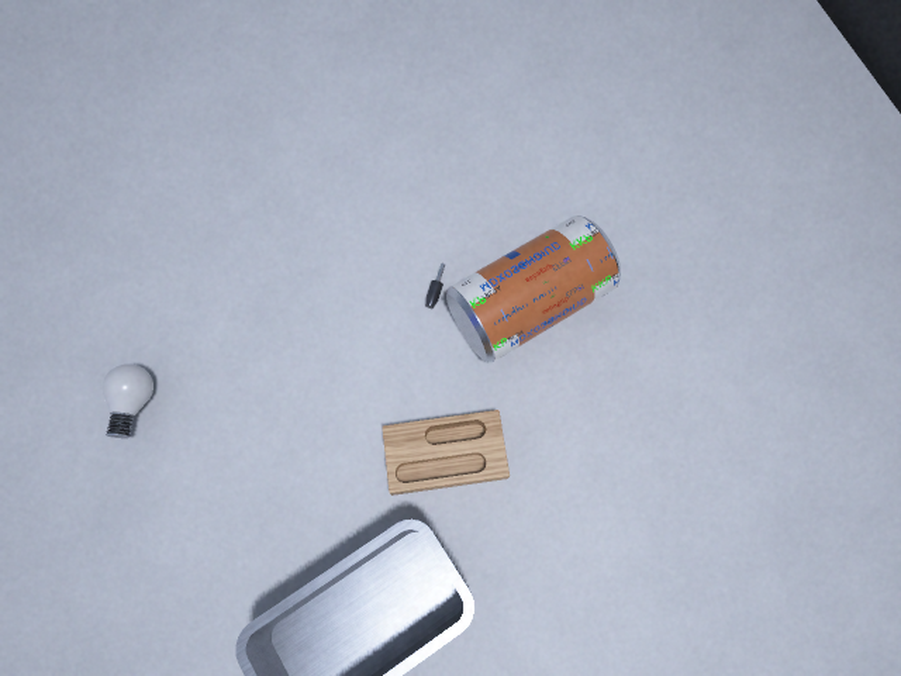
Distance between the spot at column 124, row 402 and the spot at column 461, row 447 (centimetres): 25
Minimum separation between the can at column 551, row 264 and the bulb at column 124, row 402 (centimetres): 24
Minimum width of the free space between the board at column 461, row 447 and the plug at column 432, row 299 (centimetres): 9
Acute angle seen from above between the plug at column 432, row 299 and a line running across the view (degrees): 74
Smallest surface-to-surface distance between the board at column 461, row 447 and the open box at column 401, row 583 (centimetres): 2
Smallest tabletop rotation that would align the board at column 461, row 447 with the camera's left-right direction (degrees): 8
